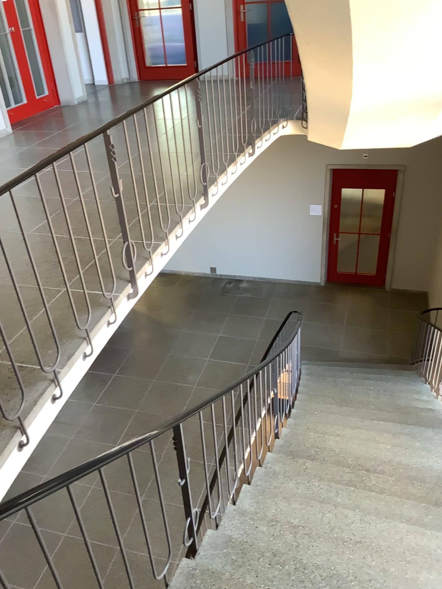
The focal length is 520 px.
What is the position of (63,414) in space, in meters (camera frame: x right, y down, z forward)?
(-0.76, 0.58, 2.52)

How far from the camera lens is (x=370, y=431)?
4666mm

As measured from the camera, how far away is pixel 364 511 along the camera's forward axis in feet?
10.6

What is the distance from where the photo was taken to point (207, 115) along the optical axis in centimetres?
435

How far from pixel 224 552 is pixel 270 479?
1.00 m

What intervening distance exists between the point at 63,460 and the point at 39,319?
68cm

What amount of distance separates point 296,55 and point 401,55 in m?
0.72

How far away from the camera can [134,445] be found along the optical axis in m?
1.91

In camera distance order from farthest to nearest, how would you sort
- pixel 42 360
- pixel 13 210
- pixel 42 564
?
pixel 42 360
pixel 13 210
pixel 42 564

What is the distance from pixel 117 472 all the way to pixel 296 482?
207 centimetres

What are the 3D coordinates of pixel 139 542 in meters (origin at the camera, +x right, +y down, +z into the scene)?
(-0.32, 0.97, 2.04)

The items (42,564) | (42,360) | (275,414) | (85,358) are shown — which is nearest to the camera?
(42,564)

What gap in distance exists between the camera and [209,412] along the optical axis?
263 centimetres

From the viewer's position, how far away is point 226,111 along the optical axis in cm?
460

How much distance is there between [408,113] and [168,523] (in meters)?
3.61

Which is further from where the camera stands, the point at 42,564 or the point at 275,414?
the point at 275,414

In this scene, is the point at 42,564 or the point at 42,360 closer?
the point at 42,564

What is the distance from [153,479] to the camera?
209 cm

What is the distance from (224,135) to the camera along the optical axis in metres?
4.60

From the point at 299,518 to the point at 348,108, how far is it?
3.05 meters

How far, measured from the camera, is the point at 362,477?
12.3 feet

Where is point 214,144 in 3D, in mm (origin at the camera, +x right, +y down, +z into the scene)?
(-57, -1310, 4500)

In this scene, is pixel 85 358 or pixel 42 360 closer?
pixel 42 360
